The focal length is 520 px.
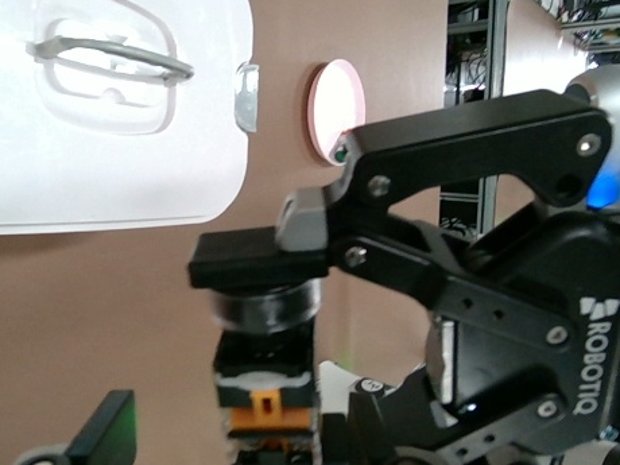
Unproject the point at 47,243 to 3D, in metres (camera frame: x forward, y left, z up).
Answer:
(0.493, 0.257, -0.011)

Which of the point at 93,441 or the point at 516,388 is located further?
the point at 516,388

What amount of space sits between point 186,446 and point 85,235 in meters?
0.338

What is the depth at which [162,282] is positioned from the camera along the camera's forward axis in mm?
628

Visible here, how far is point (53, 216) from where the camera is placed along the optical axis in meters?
0.334

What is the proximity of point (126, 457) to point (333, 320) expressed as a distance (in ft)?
2.901

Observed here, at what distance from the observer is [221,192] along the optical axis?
471 millimetres

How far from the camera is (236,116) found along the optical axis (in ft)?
1.572

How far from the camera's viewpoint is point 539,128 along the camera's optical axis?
0.116 m

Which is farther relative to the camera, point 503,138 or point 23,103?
point 23,103

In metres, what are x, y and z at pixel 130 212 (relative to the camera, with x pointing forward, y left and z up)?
(0.387, 0.137, 0.015)

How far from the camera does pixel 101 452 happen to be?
0.401ft

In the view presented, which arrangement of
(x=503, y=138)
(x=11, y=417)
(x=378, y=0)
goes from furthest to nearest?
(x=378, y=0) → (x=11, y=417) → (x=503, y=138)

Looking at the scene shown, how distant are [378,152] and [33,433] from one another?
0.527 m

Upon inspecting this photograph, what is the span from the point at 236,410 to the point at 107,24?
0.318 meters

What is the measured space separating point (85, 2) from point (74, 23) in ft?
0.061

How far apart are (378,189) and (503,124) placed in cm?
3.0

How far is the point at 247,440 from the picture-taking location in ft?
0.498

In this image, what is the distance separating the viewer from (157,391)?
63.7 centimetres

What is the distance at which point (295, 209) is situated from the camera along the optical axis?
12.9 cm

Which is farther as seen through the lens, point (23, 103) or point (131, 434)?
point (23, 103)

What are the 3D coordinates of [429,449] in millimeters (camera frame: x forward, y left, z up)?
(147, -33, -61)

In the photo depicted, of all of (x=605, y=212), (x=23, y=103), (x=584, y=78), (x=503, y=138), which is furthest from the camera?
(x=23, y=103)
